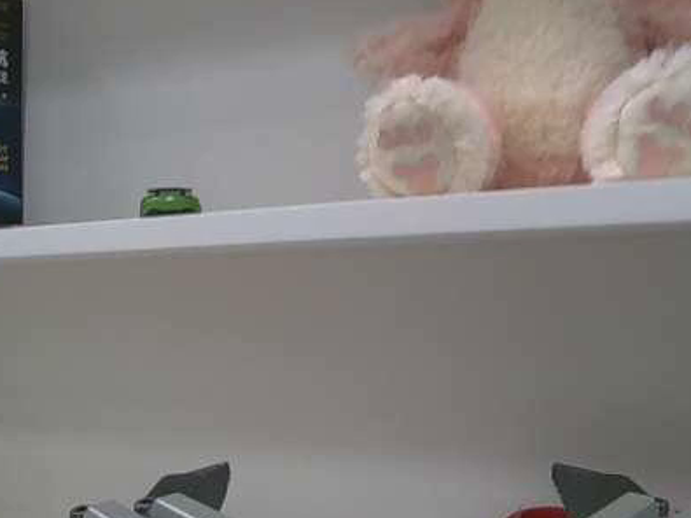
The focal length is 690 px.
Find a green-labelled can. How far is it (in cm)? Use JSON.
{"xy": [170, 200], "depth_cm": 44.1}
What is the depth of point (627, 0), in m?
0.404
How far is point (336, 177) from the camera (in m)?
0.597
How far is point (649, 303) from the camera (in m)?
0.518
